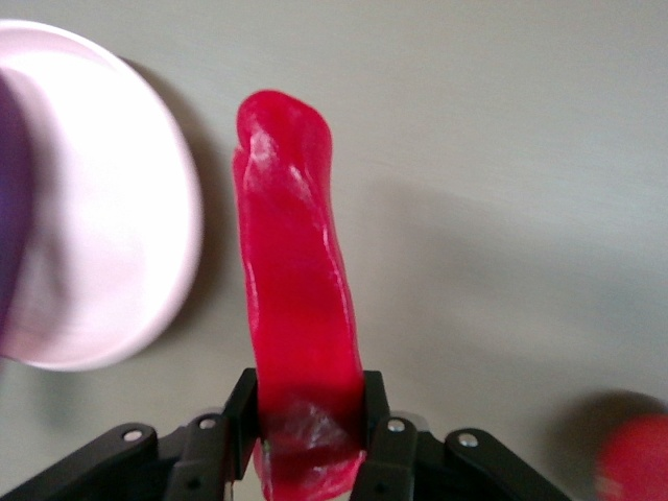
[request] I want to know how far the spot at pixel x=636, y=153 is from the camera. [inches] Number only.
[reply] 8.5
[request] At which pixel can you see the chili, and how far away, in inches? (Use 'skip' if it's out of view.)
[reply] x=296, y=281, 4.6 inches
[request] What's the camera's distance to the spot at pixel x=301, y=349? [inches] Number only.
[reply] 4.8
[request] how far the pink plate at x=114, y=241 from the spot at pixel x=288, y=193
[inches] Number only. (Use 'skip' if it's out of view.)
[reply] 7.3
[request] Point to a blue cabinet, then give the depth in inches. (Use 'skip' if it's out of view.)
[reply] skip
